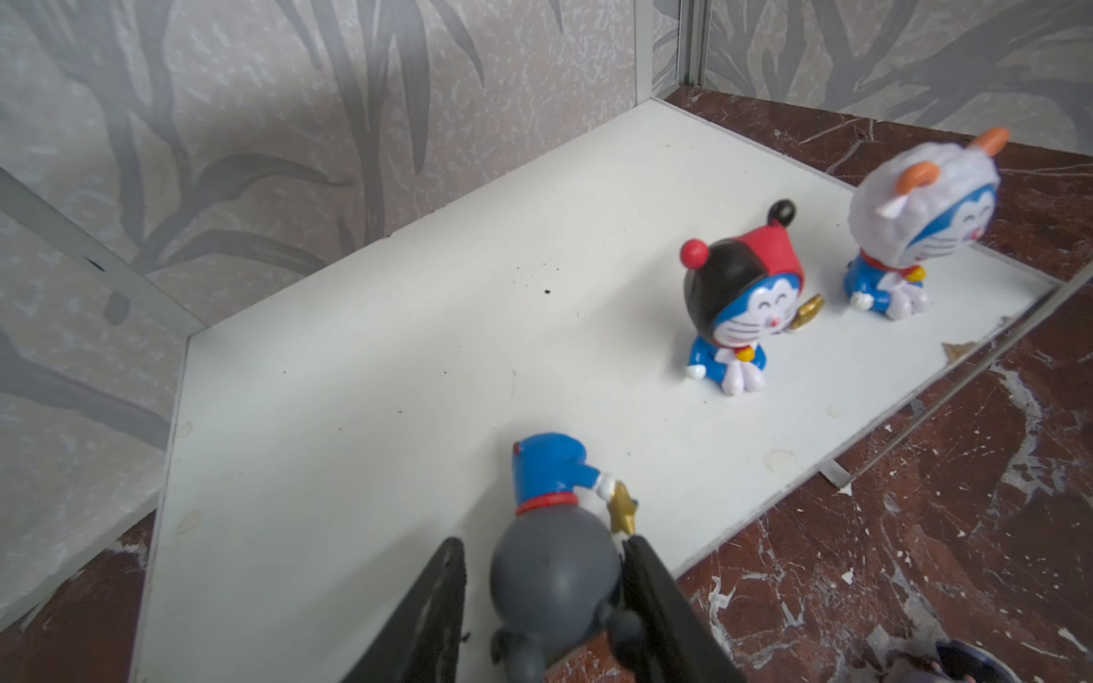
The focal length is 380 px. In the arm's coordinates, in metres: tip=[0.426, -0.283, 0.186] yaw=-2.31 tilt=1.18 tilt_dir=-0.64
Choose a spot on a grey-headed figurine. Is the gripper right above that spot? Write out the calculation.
Grey-headed figurine: pixel (555, 568)
Spot straight below the gripper: (541, 561)
Error right in the image ~ 0.007 m
Error up in the image ~ -0.006 m
Image right, in the arm's axes = (cos(yaw), sin(yaw)) = (cos(-2.31), sin(-2.31)) = (-0.674, -0.739)
Image up, in the arm's axes = (-sin(yaw), cos(yaw)) = (0.739, -0.674)
Move = error right * image right + error up * image up = 0.007 * (-0.674, -0.739) + (-0.006) * (0.739, -0.674) = (-0.009, -0.001) m
Goal = tip + move = (0.426, -0.283) + (-0.009, -0.001) = (0.417, -0.284) m
Length of the move = sqrt((-0.009)**2 + (-0.001)**2) = 0.009 m
Lined up (within 0.02 m)? 0.009 < 0.02, so yes
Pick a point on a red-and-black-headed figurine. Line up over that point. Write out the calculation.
Red-and-black-headed figurine: pixel (733, 302)
Spot straight below the gripper: (541, 561)
Error right in the image ~ 0.055 m
Error up in the image ~ 0.046 m
Image right, in the arm's axes = (cos(yaw), sin(yaw)) = (cos(-2.31), sin(-2.31)) = (-0.674, -0.739)
Image up, in the arm's axes = (-sin(yaw), cos(yaw)) = (0.739, -0.674)
Move = error right * image right + error up * image up = 0.055 * (-0.674, -0.739) + 0.046 * (0.739, -0.674) = (-0.003, -0.072) m
Goal = tip + move = (0.426, -0.283) + (-0.003, -0.072) = (0.423, -0.355) m
Length of the move = sqrt((-0.003)**2 + (-0.072)**2) = 0.072 m
Lined up to begin with (within 0.02 m)? 0.072 >= 0.02, so no
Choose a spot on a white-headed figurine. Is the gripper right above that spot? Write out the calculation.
White-headed figurine: pixel (923, 225)
Spot straight below the gripper: (541, 561)
Error right in the image ~ 0.107 m
Error up in the image ~ 0.062 m
Image right, in the arm's axes = (cos(yaw), sin(yaw)) = (cos(-2.31), sin(-2.31)) = (-0.674, -0.739)
Image up, in the arm's axes = (-sin(yaw), cos(yaw)) = (0.739, -0.674)
Move = error right * image right + error up * image up = 0.107 * (-0.674, -0.739) + 0.062 * (0.739, -0.674) = (-0.026, -0.121) m
Goal = tip + move = (0.426, -0.283) + (-0.026, -0.121) = (0.400, -0.404) m
Length of the move = sqrt((-0.026)**2 + (-0.121)**2) = 0.124 m
Lined up (within 0.02 m)? 0.124 >= 0.02, so no
